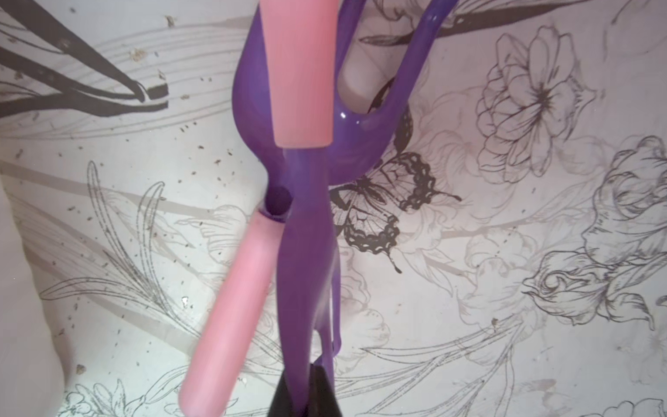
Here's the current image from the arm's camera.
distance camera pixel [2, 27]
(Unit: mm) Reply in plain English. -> The depth of pixel [2, 27] is 104 mm.
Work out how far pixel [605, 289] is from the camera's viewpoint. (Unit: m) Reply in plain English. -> Pixel [605, 289] is at a depth of 0.183 m.
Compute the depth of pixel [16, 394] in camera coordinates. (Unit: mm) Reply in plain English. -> The depth of pixel [16, 394] is 106 mm.
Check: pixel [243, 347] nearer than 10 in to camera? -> Yes
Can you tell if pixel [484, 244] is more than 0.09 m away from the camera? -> Yes
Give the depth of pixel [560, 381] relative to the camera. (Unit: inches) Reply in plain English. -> Along the camera's viewing axis, pixel [560, 381] is 7.7 in out.
